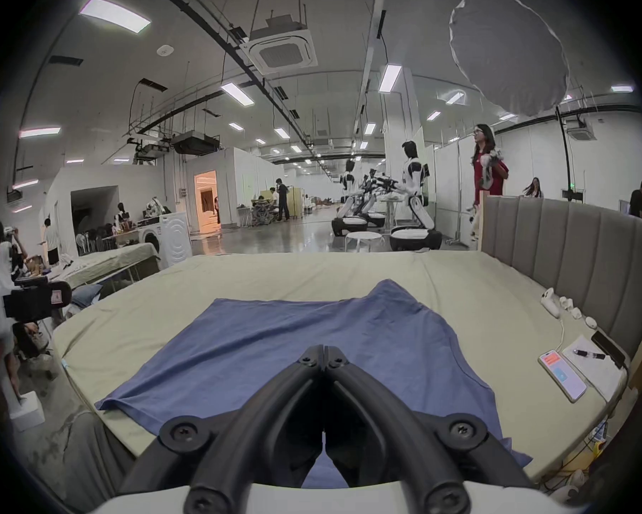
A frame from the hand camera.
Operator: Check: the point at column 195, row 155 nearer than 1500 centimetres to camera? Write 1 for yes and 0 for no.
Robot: 1
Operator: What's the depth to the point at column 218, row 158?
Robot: About 648 centimetres
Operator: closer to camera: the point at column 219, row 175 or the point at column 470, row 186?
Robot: The point at column 470, row 186
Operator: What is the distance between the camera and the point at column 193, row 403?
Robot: About 23 centimetres
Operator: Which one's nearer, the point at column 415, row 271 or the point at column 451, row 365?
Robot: The point at column 451, row 365
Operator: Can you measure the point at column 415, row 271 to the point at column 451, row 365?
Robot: About 54 centimetres
